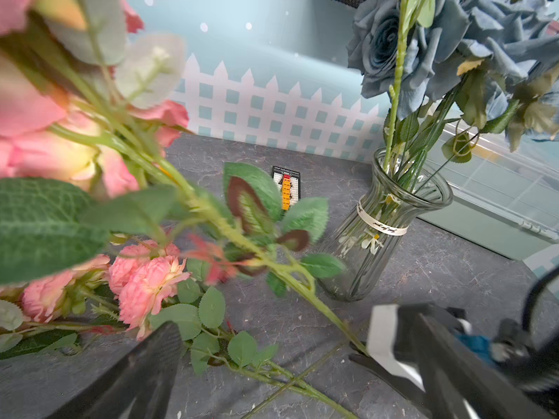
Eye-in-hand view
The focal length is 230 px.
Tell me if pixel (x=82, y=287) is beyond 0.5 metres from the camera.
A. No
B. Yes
A
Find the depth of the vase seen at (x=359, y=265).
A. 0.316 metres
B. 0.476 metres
A
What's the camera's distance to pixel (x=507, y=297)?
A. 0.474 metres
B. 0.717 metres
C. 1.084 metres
A
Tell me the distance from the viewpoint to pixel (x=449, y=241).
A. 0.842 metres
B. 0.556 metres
B
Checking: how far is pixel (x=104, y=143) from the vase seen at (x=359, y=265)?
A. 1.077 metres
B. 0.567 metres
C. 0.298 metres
C
